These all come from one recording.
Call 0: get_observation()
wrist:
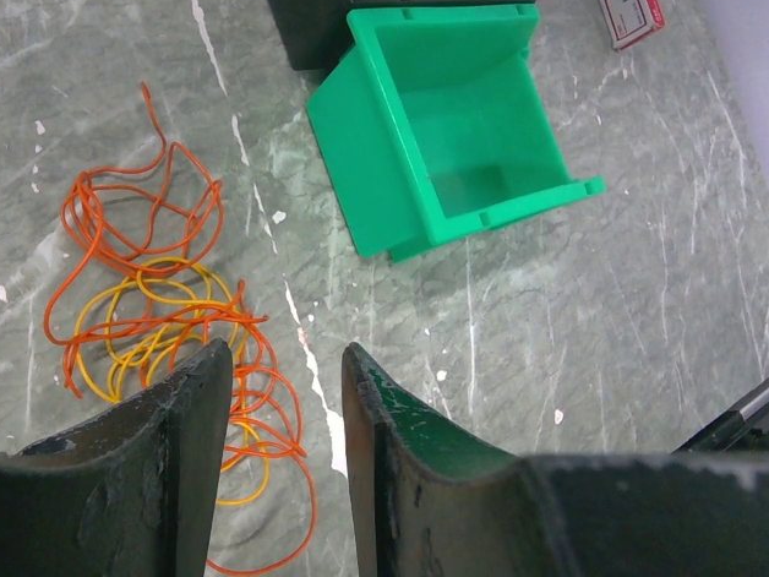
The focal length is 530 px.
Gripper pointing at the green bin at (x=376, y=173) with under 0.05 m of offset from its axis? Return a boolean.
False

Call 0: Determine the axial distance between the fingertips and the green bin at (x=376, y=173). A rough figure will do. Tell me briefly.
Something like 0.14 m.

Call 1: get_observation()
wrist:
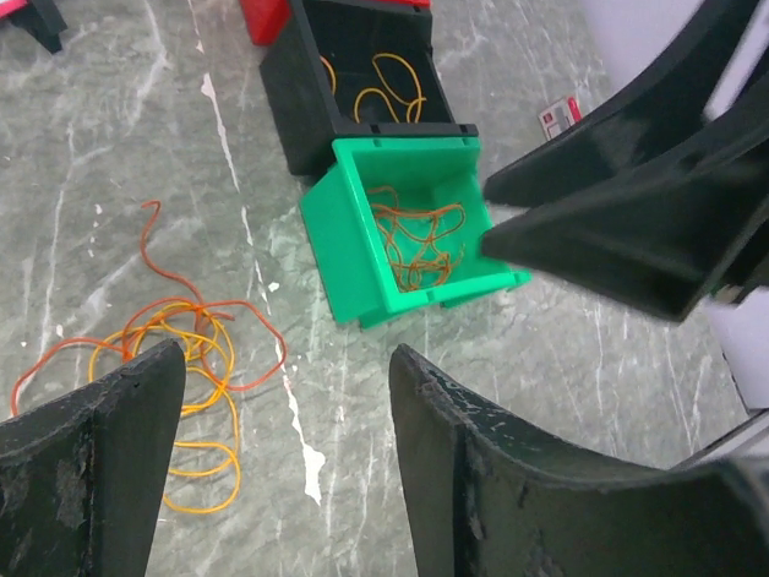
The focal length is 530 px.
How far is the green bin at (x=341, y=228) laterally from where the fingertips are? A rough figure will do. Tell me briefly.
Maybe 0.03 m to the right.

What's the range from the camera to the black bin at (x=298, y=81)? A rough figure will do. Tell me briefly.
Its depth is about 0.38 m.

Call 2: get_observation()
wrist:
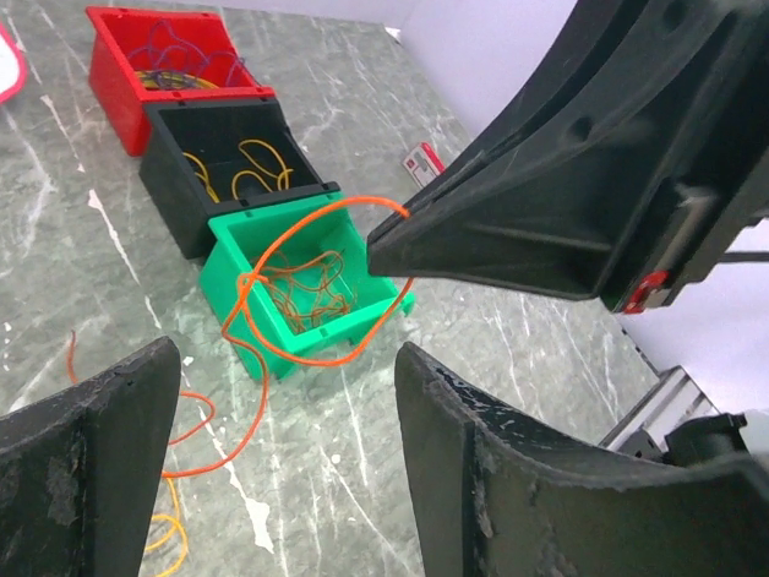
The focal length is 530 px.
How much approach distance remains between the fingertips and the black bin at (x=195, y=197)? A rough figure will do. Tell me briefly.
That'd be 0.23 m.

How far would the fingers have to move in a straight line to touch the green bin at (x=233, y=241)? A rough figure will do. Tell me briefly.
Looks like 0.25 m.

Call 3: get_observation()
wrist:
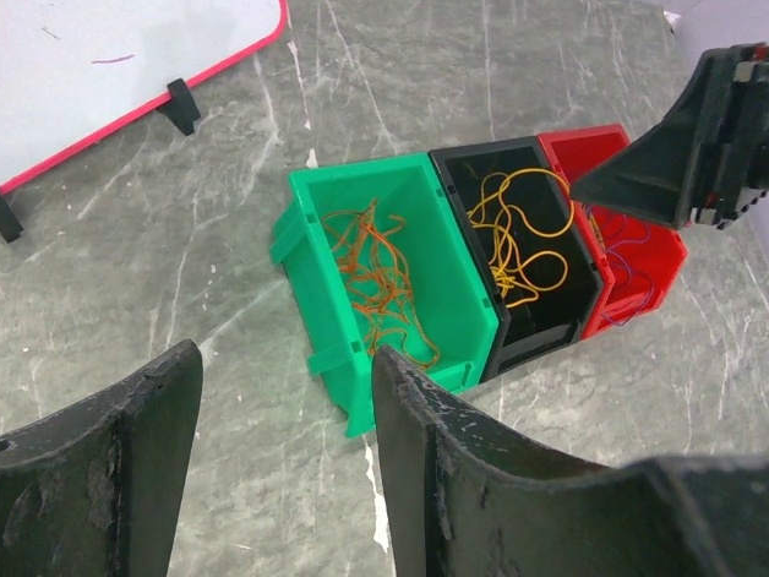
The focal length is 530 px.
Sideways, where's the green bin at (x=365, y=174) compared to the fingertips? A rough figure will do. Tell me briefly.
0.05 m to the right, roughly.

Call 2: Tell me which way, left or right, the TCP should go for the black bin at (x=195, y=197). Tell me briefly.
Hmm, left.

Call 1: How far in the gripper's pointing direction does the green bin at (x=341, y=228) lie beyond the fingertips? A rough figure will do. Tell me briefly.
About 0.18 m, forward only.

